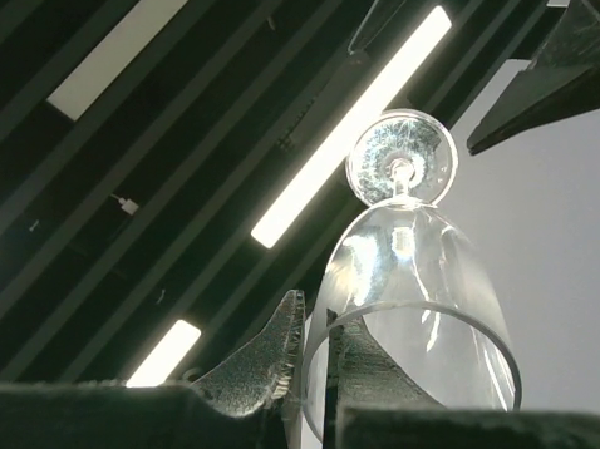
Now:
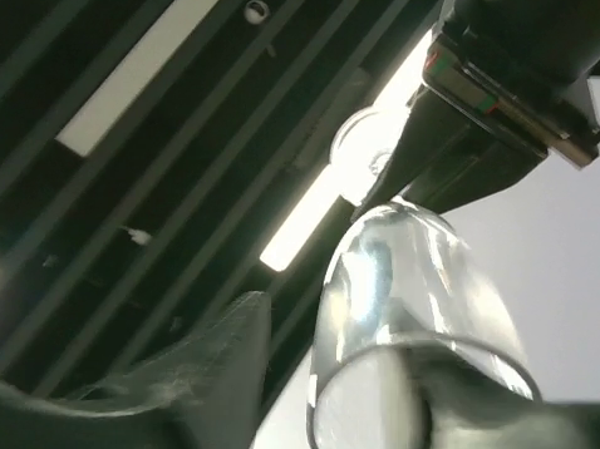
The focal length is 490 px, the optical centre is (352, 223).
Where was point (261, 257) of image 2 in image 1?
[252, 234]
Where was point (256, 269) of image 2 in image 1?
[246, 245]
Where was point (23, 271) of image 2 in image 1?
[6, 236]
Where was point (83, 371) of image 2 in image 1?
[66, 340]
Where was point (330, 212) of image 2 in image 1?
[321, 191]
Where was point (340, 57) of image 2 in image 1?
[340, 34]
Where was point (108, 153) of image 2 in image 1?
[100, 119]
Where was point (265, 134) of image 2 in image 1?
[261, 109]
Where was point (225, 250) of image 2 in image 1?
[215, 224]
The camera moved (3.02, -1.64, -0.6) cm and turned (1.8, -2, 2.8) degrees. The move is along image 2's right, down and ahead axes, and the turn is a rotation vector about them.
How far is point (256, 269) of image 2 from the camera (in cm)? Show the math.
Match in image 1: (246, 245)
Lens distortion: small
With the camera's turn undone = (246, 245) rotated by (-1.8, 2, -2.8) degrees = (265, 265)
Disparity in x = 265 - 256 = 9 px, too small to triangulate
Depth by eye: about 177.1 cm
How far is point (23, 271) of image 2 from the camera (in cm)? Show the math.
Match in image 1: (6, 236)
Lens distortion: small
With the camera's turn undone = (6, 236) rotated by (-1.8, 2, -2.8) degrees = (32, 267)
Disparity in x = 32 - 23 = 9 px, too small to triangulate
Depth by eye: about 140.9 cm
